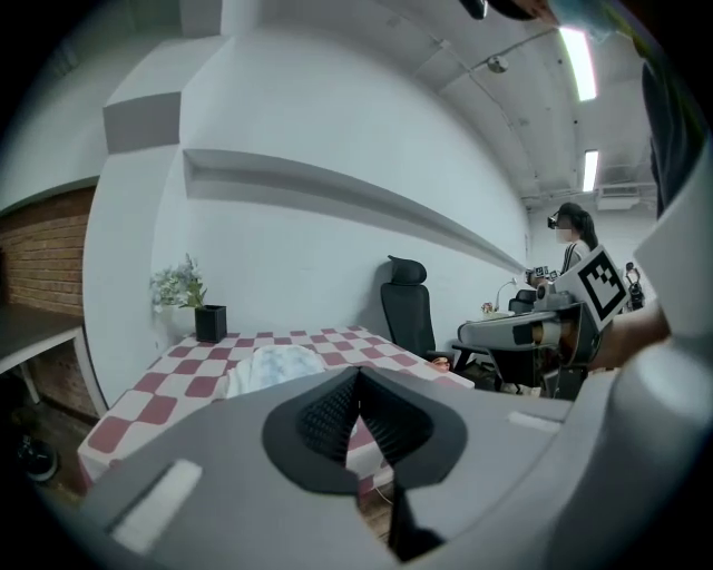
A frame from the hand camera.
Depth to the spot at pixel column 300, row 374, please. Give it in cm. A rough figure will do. About 26 centimetres.
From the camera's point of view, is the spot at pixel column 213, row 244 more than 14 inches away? Yes.
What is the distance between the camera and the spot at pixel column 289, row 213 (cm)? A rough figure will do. About 73 centimetres.
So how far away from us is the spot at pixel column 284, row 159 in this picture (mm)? About 563 millimetres.
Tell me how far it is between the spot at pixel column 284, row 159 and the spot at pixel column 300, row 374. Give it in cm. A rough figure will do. About 76 centimetres.
